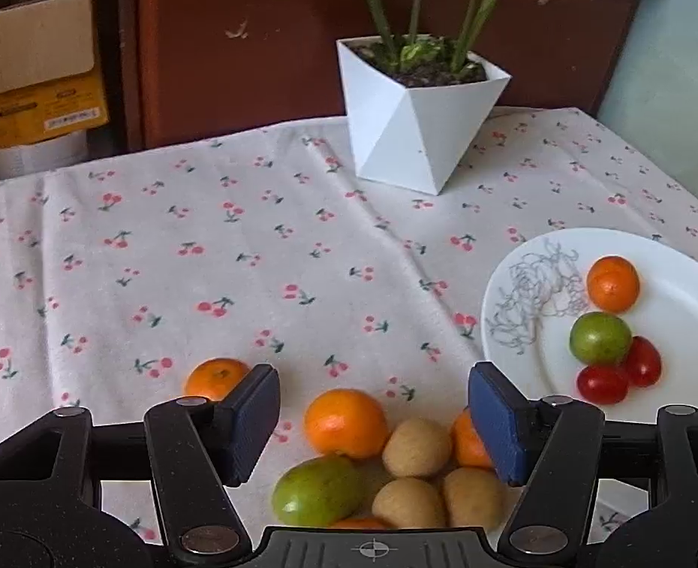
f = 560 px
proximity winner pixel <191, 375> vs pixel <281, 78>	Pixel <191, 375>
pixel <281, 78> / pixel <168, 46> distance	3 inches
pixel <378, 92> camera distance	12 inches
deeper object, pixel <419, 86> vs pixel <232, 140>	Pixel <232, 140>
